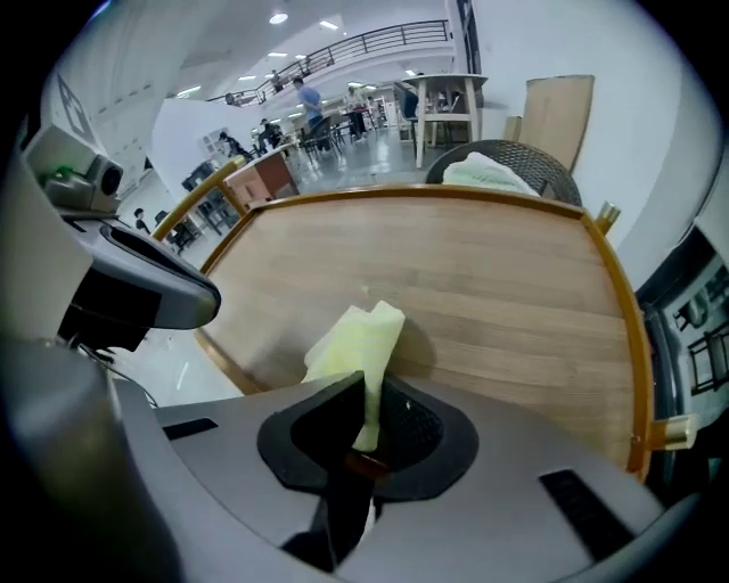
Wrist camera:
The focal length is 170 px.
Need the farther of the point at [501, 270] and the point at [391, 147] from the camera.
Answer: the point at [391, 147]
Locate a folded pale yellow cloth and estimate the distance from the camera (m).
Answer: [357, 342], 0.119 m
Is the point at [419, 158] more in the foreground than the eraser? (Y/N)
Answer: no eraser in this image
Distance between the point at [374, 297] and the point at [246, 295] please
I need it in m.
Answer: 0.172 m
